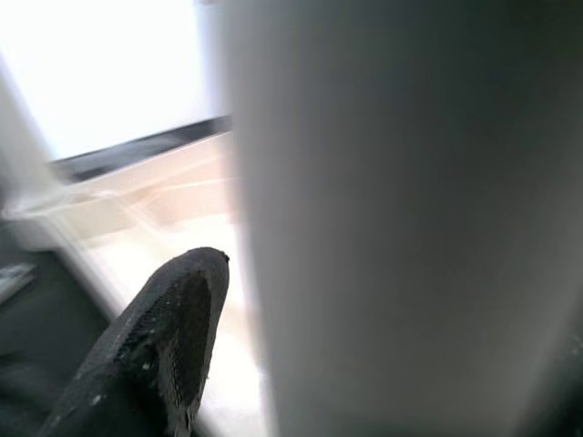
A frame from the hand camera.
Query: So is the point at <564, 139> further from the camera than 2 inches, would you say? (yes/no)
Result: yes
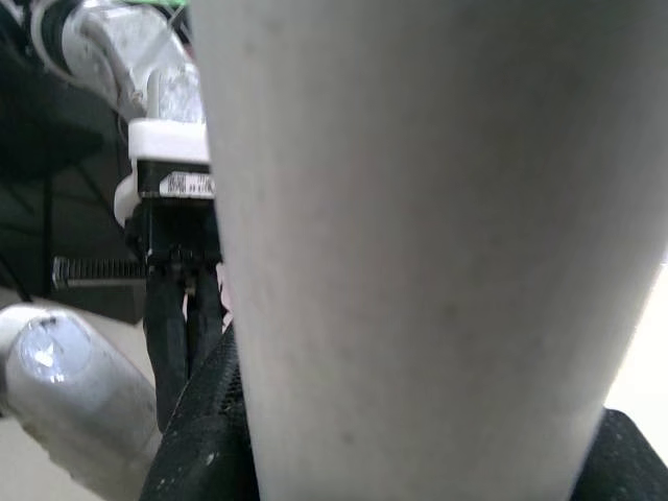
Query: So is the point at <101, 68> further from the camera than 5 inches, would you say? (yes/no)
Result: yes
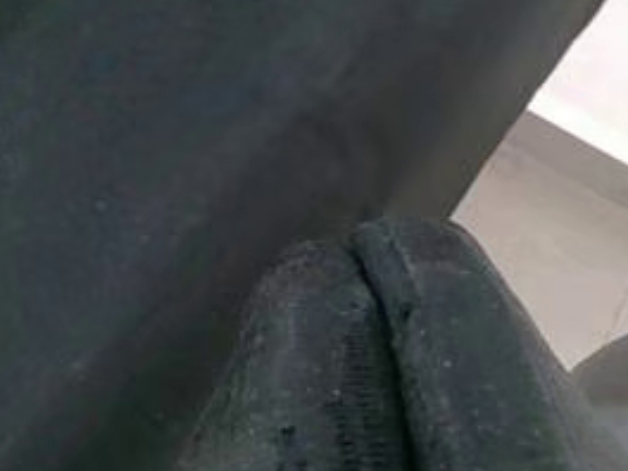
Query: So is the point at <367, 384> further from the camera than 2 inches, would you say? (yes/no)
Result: yes
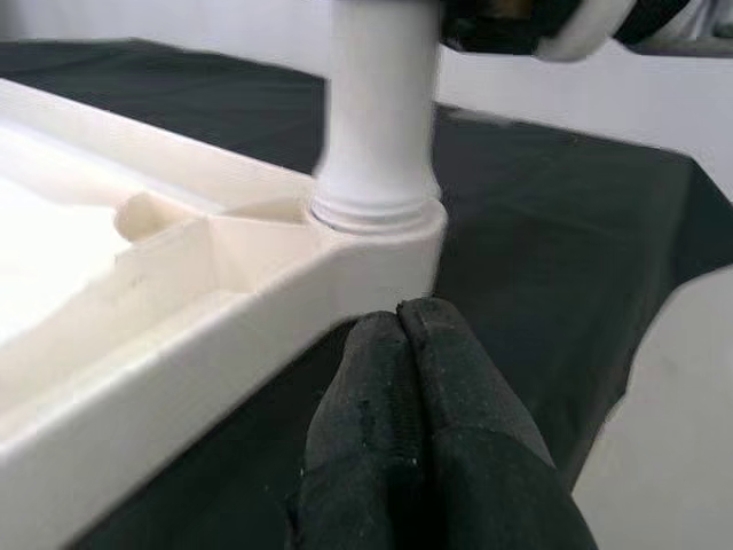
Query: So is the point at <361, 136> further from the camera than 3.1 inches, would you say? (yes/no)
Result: yes
